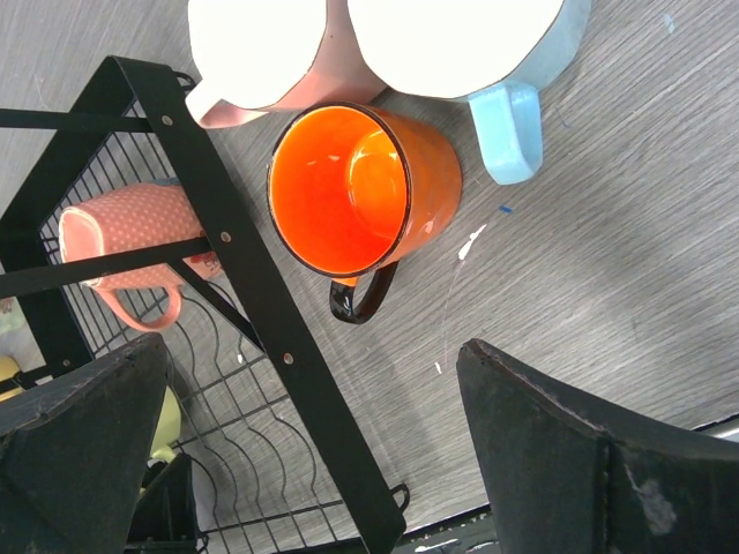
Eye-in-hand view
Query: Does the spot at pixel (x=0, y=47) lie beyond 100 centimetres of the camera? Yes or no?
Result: No
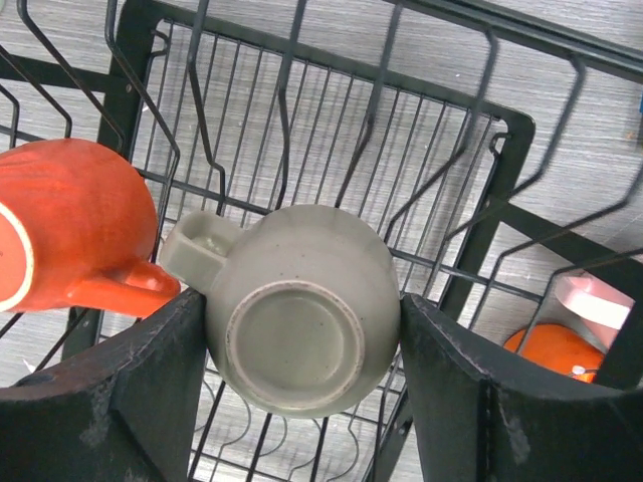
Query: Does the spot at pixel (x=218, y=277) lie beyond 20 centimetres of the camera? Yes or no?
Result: No
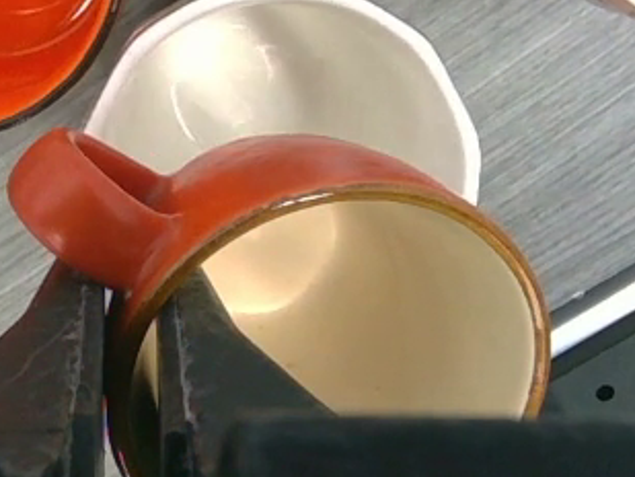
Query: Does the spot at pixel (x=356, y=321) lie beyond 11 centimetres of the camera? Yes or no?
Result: Yes
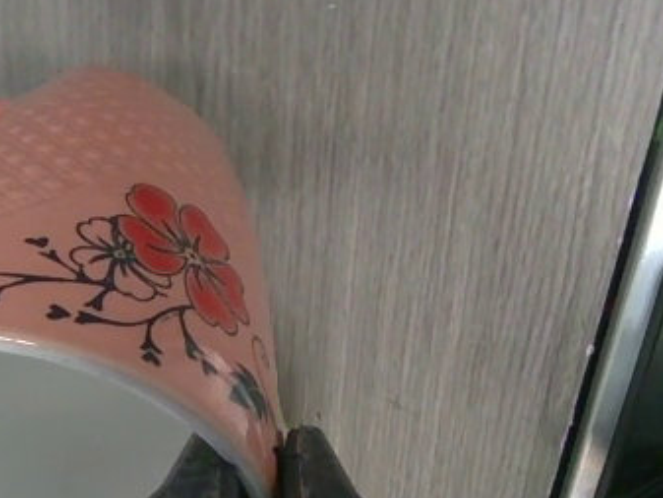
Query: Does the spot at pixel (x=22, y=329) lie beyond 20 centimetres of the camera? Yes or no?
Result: No
